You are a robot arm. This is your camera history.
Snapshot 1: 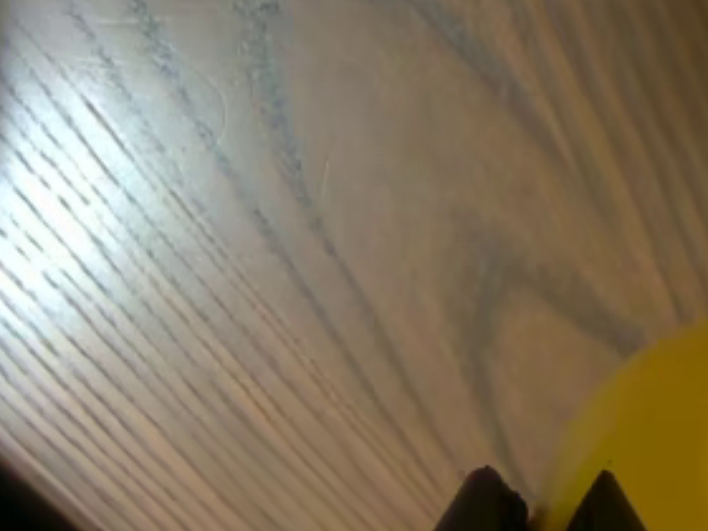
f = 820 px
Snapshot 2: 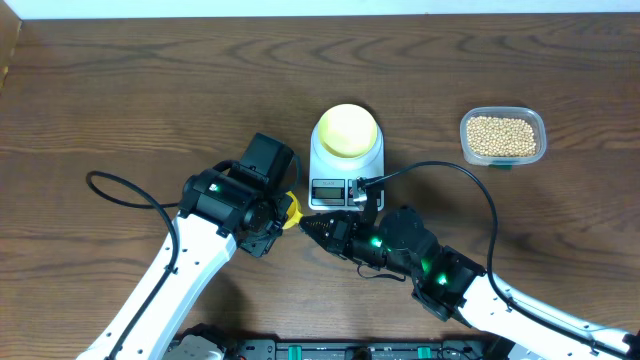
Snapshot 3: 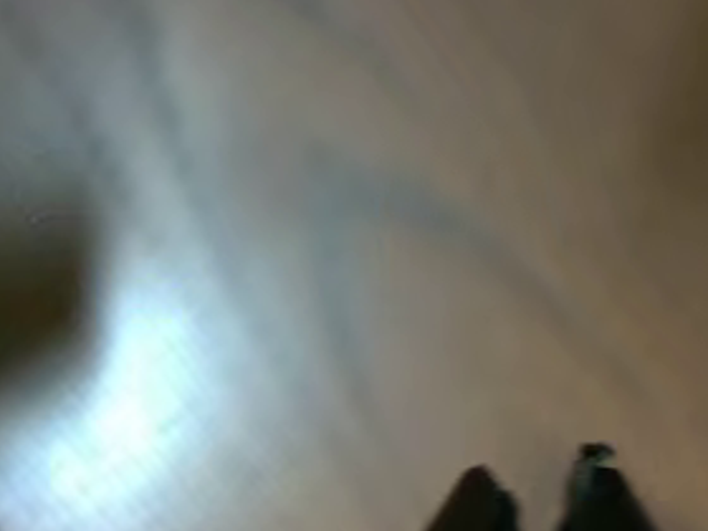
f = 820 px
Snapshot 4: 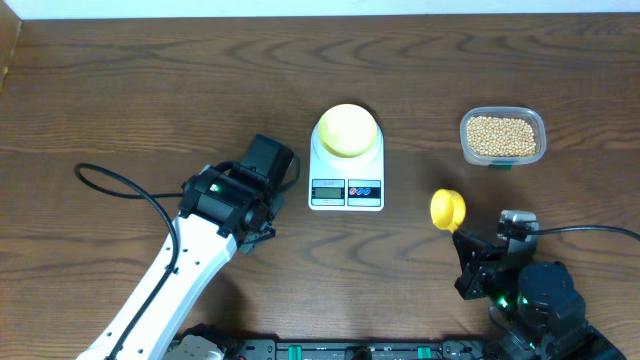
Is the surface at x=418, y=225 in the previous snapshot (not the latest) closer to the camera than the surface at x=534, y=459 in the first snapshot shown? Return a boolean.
true
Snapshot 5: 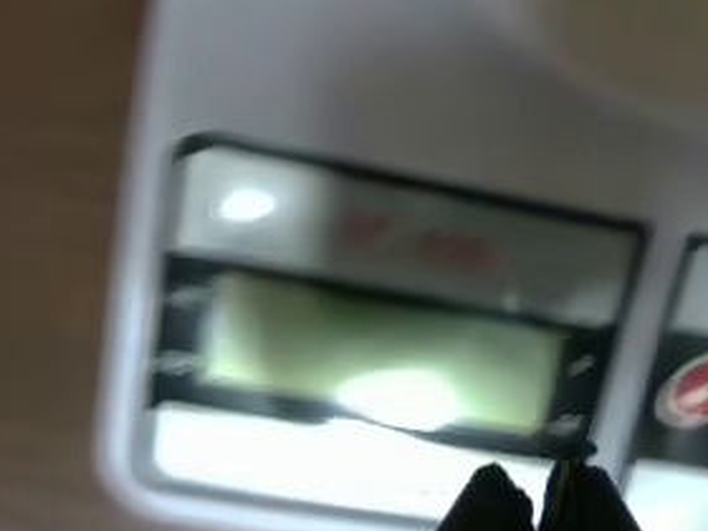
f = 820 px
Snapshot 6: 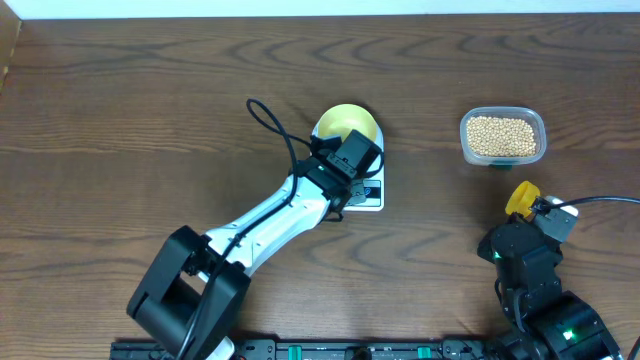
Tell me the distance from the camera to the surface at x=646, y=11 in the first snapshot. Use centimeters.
20.8 centimetres
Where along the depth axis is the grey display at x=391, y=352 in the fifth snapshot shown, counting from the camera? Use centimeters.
12.5 centimetres
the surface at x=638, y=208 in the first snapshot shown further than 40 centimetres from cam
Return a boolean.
false
